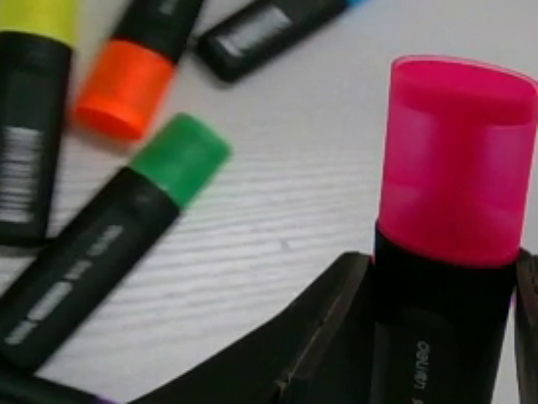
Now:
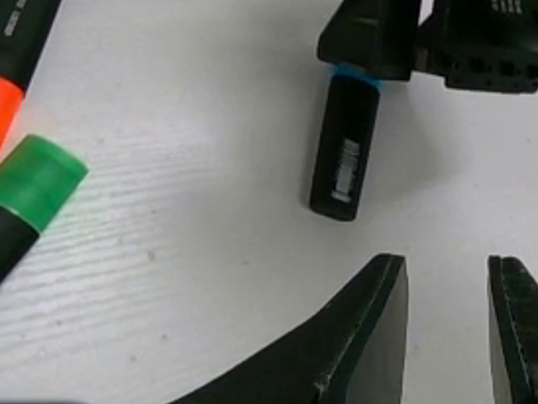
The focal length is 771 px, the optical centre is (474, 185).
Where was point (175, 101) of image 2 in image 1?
[314, 93]
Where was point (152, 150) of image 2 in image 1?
[289, 139]
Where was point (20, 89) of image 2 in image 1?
[171, 65]
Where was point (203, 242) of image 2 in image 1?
[333, 236]
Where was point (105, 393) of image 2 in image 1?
hidden
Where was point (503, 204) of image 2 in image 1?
out of view
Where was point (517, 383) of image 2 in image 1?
on the gripper
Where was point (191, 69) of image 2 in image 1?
[330, 63]
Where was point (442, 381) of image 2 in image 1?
out of view
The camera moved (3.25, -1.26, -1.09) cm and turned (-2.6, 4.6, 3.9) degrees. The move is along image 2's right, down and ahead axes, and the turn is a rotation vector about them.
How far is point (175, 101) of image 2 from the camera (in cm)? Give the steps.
Same point in image 1: (314, 93)
Lens distortion: small
Without the rotation = (314, 93) rotated by (2.6, -4.6, -3.9) degrees = (240, 69)
Disparity in x = 240 - 175 = 65 px
Pixels from centre = 240 - 474 = -234 px
Depth = (focal length × move right - pixels from centre × move ahead) / disparity = (771 × 3.25 - (-234) × (-1.09)) / 65 = (2505.75 - 255.06) / 65 = 2250.69 / 65 = 34.6 cm
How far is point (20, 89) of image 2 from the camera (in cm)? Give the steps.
Same point in image 1: (171, 65)
Lens distortion: too large to triangulate
Estimated depth ≈ 29.4 cm
